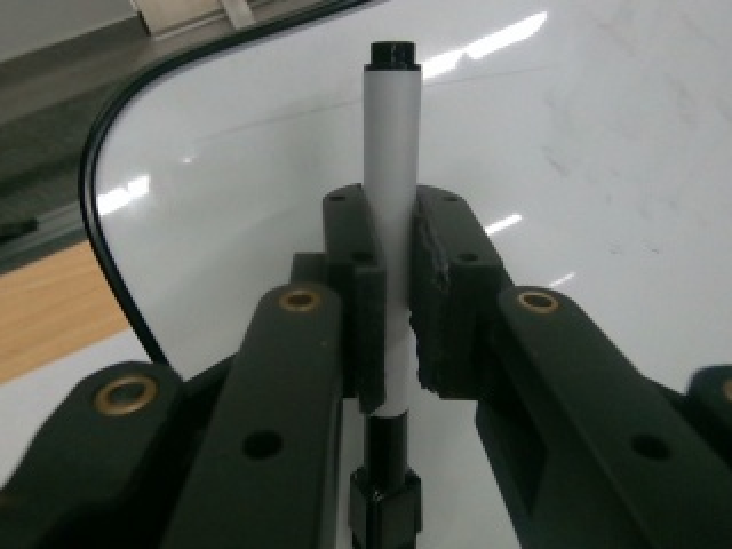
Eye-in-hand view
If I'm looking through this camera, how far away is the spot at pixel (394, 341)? 4.2 inches
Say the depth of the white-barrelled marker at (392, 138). 3.7 inches
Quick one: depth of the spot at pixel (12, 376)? 12.5 inches
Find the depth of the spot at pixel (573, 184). 5.3 inches
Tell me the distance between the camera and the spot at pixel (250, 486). 1.9 inches
